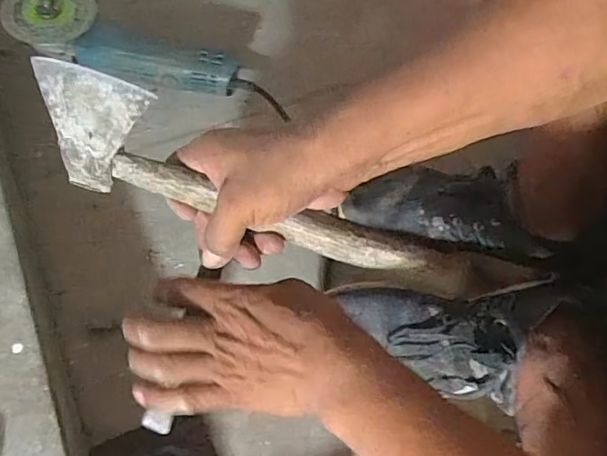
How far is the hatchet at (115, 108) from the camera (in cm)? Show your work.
Endpoints: (32, 71), (552, 278)
Physical size ≈ 39.1 cm
Size in the image = √((552 − 32)² + (278 − 71)²) = 560 px
Focal length ≈ 540 px
Distance = focal length × physical size ÷ size in the image = 540 × 39.1 ÷ 560 = 37.7 cm
